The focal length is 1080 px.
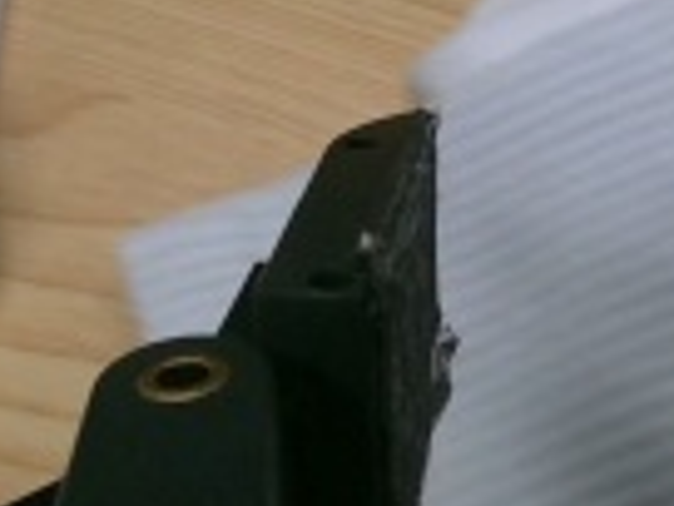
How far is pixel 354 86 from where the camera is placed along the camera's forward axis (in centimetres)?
17.9

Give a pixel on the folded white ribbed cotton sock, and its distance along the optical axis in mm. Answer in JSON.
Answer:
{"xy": [631, 250], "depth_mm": 133}

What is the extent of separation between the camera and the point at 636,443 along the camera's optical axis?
123mm

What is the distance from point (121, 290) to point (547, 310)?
0.07m

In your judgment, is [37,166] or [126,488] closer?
[126,488]

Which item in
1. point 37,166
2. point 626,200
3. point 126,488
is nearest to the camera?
point 126,488

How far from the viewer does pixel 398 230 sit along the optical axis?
0.280 feet

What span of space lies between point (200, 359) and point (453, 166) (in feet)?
0.26

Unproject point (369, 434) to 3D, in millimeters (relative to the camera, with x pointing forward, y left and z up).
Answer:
(77, -3, -13)

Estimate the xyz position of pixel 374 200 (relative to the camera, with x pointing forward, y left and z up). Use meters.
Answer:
(0.086, -0.003, 0.004)

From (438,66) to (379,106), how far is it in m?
0.02

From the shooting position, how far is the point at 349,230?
0.269ft

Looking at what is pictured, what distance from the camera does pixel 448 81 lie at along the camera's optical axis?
0.15 metres

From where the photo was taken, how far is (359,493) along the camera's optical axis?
0.260 ft

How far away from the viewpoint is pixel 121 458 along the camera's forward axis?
0.218 feet

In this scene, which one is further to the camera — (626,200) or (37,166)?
(37,166)

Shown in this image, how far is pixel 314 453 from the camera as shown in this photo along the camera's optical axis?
0.258 ft
